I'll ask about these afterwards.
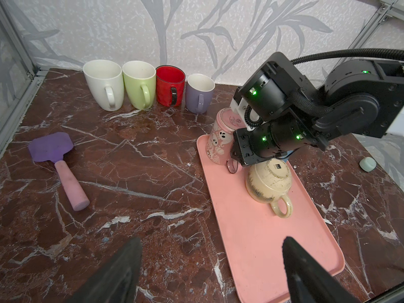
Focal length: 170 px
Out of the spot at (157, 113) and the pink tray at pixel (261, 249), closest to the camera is the pink tray at pixel (261, 249).
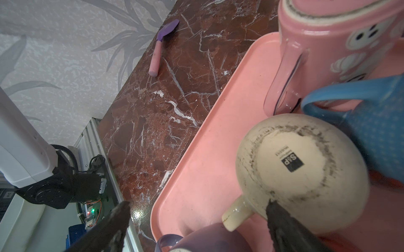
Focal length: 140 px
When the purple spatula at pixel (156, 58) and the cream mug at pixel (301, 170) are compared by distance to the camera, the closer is the cream mug.
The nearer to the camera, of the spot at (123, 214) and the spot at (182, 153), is the spot at (123, 214).
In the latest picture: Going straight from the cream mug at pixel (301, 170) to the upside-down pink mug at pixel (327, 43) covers nine centimetres.
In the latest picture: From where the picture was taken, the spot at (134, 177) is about thirty-three centimetres away.
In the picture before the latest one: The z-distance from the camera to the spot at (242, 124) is thirty-eight centimetres.
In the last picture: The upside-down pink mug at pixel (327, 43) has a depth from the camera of ten centimetres.
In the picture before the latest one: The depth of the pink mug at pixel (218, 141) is forty centimetres.
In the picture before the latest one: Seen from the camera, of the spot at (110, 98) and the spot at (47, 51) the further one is the spot at (47, 51).
